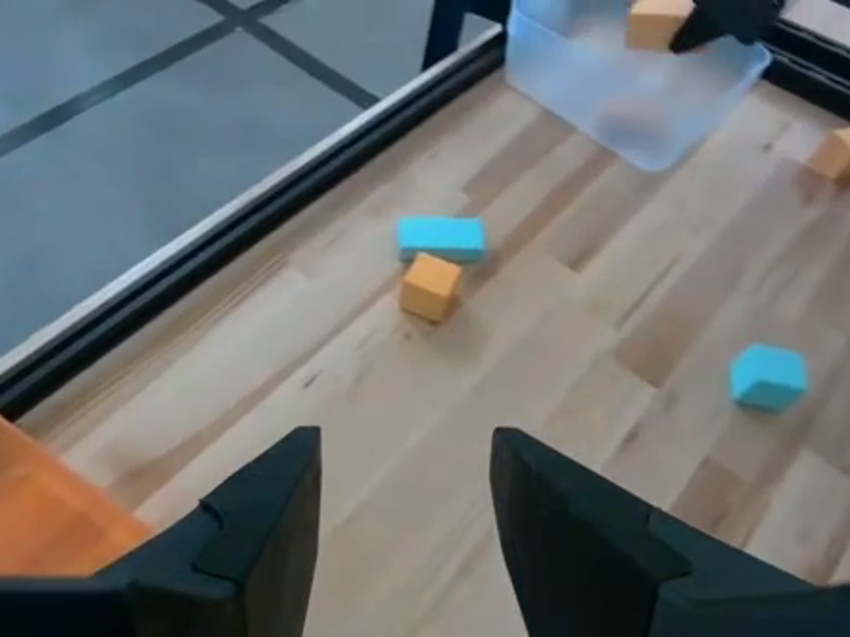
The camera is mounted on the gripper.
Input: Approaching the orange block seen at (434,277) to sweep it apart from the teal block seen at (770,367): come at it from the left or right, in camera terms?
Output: right
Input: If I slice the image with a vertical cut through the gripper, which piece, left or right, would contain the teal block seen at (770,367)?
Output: right
